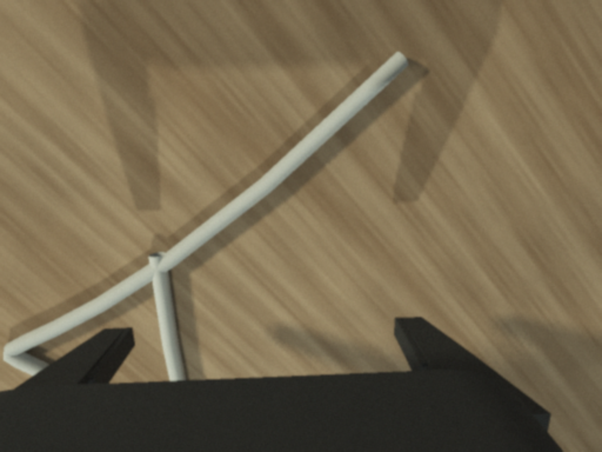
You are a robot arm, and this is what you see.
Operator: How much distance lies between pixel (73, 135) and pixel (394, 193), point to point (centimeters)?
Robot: 12.6 cm
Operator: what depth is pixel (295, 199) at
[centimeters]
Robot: 14.8 cm
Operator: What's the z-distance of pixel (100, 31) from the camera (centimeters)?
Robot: 13.0 cm
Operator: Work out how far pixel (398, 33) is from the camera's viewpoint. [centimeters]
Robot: 13.4 cm
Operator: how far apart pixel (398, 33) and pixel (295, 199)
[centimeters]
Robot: 7.2 cm
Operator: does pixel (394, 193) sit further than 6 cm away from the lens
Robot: yes
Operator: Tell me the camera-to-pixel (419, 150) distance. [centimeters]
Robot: 14.5 cm
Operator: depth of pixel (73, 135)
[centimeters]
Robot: 13.9 cm
